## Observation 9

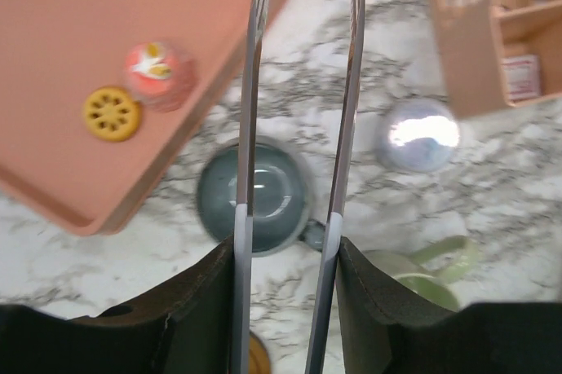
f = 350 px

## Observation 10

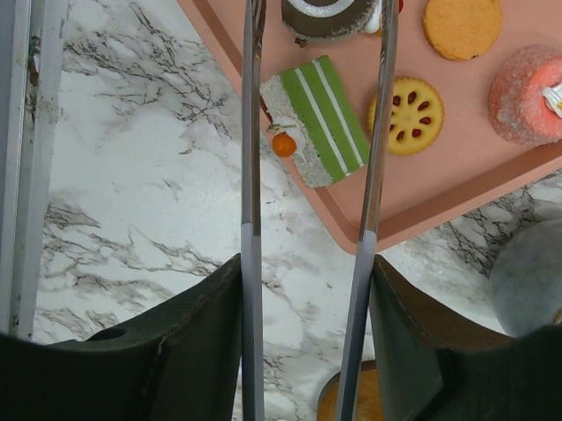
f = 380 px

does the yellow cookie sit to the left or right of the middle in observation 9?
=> left
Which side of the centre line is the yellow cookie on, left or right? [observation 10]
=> right
